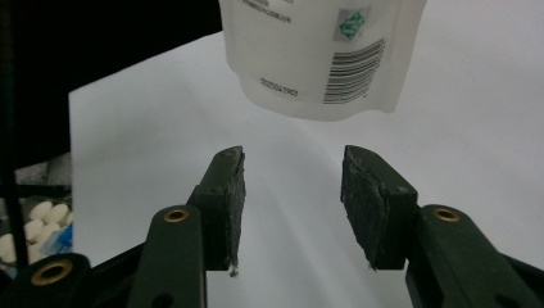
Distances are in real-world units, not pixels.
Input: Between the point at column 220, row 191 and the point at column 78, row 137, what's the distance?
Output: 27.1 cm.
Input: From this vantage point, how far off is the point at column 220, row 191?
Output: 7.1 cm.
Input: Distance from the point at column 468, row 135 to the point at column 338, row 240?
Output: 12.5 cm.
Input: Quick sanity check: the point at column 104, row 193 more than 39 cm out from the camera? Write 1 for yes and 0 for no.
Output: 0
